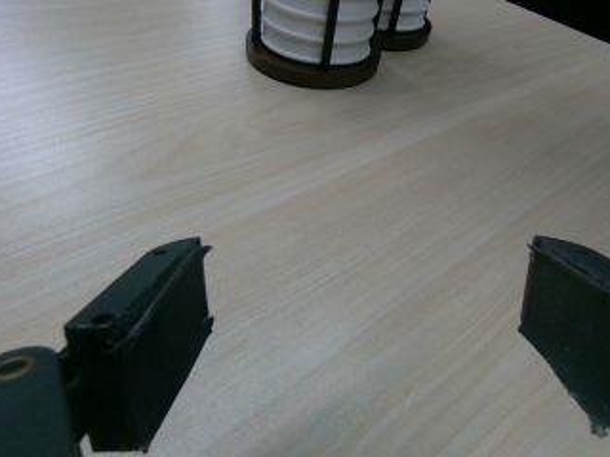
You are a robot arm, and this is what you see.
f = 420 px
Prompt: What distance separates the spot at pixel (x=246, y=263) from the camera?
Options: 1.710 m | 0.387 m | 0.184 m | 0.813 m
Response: 0.184 m

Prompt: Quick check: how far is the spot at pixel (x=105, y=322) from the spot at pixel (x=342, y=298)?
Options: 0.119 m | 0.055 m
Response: 0.119 m

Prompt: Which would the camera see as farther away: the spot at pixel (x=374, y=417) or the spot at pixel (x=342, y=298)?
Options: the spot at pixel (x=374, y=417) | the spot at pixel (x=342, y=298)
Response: the spot at pixel (x=342, y=298)

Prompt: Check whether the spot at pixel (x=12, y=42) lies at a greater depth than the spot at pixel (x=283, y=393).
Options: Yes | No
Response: Yes

